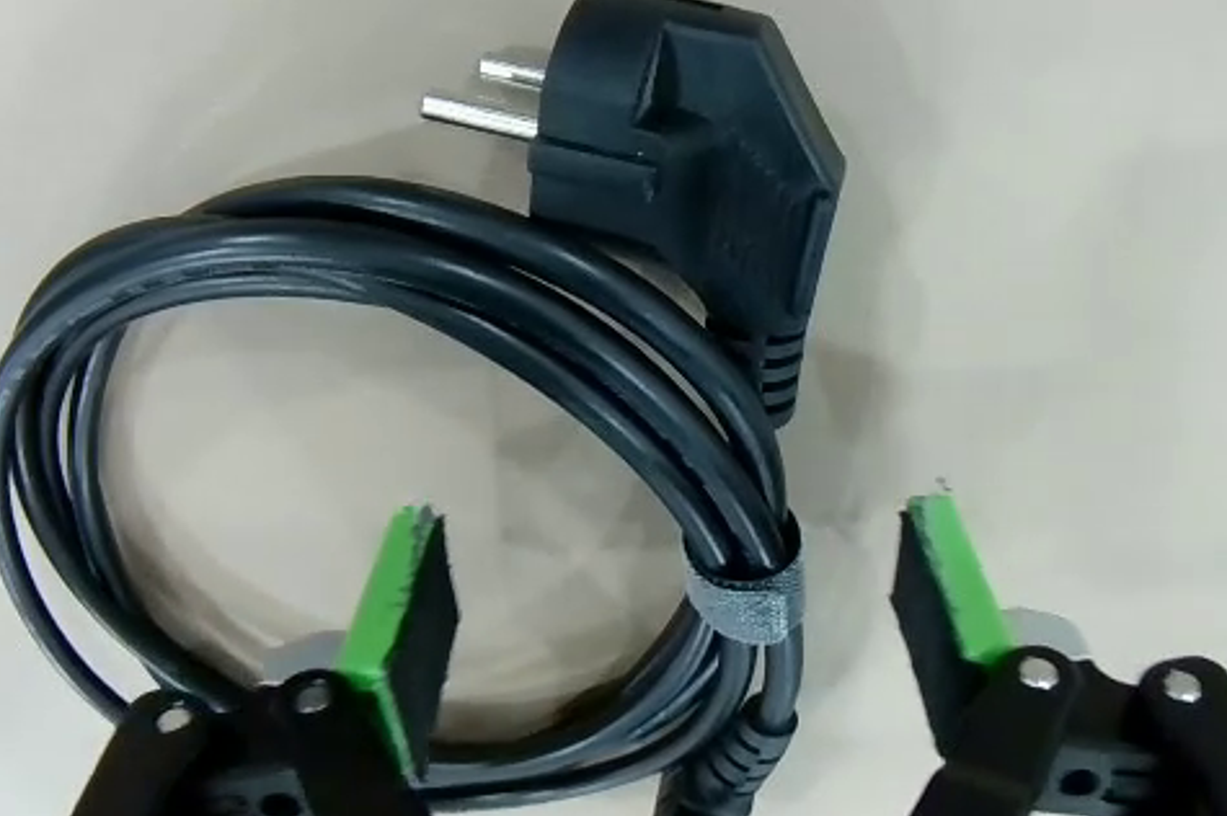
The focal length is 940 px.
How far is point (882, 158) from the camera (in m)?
0.142
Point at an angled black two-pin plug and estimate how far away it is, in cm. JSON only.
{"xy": [680, 138], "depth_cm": 11.0}
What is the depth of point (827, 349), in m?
0.152
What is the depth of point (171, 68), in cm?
13.3
